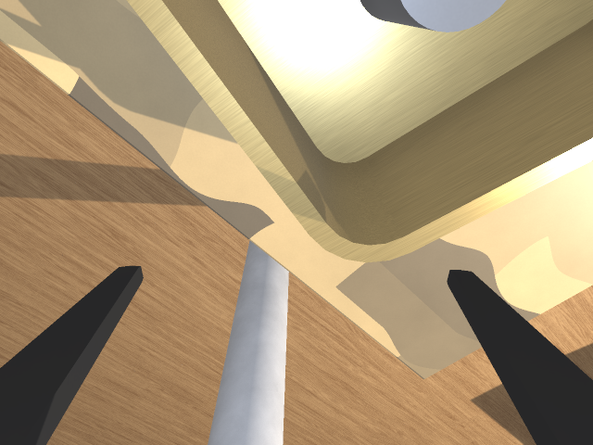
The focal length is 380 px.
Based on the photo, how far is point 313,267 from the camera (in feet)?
0.80

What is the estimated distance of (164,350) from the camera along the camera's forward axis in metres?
1.38

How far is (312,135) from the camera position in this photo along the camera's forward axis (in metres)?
0.20

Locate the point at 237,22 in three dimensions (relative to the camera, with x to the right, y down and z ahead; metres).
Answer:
(-0.027, -0.090, 0.171)

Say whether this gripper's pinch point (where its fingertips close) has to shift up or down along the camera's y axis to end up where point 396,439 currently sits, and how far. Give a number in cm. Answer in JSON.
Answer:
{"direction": "down", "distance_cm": 92.7}

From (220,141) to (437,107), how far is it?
11.2cm

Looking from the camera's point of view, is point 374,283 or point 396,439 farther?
point 396,439

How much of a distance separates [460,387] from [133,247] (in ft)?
4.26

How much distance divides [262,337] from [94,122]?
748 millimetres

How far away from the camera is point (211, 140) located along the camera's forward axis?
0.20 m

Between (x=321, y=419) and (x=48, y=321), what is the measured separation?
3.627ft

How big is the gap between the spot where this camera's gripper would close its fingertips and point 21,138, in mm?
1143

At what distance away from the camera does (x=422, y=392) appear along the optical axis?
148.6 centimetres

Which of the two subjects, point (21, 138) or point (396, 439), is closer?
point (21, 138)

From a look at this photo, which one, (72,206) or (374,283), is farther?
(72,206)

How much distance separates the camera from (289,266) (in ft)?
0.80

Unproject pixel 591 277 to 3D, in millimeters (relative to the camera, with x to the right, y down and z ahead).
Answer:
(191, 36, 246)

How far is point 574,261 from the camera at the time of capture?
24.0cm

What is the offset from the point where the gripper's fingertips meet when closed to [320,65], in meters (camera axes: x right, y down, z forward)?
(0.012, -0.091, 0.058)

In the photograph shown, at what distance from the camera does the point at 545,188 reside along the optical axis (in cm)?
21.4

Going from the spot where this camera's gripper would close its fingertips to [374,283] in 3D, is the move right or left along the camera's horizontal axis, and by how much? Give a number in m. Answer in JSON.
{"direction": "right", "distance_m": 0.052}

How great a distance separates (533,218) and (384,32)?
0.460 ft

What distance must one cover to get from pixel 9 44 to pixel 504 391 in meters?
1.77

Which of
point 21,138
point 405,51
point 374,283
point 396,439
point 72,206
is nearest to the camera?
point 405,51

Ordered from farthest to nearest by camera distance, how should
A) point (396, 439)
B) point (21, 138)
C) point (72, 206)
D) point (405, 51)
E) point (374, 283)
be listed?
1. point (396, 439)
2. point (72, 206)
3. point (21, 138)
4. point (374, 283)
5. point (405, 51)

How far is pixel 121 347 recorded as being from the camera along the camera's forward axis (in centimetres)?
136.7

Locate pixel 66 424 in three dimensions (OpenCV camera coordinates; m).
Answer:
(-0.971, 0.850, 1.599)
